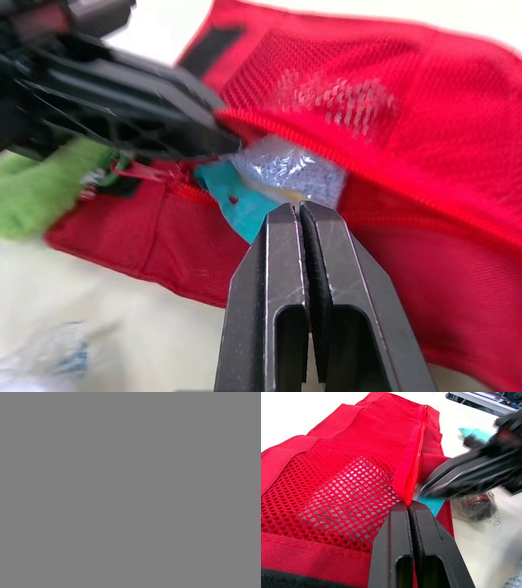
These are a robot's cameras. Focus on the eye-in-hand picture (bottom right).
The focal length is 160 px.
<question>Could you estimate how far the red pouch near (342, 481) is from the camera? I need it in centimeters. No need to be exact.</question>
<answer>~13cm</answer>
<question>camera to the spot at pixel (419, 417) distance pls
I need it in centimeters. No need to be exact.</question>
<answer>~27cm</answer>
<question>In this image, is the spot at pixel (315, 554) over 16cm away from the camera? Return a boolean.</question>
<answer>False</answer>
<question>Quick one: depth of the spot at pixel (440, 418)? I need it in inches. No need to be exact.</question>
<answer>~15in</answer>
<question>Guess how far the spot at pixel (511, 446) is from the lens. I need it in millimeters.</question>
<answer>~115mm</answer>
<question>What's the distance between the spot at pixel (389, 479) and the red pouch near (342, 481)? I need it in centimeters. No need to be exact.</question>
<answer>~4cm</answer>
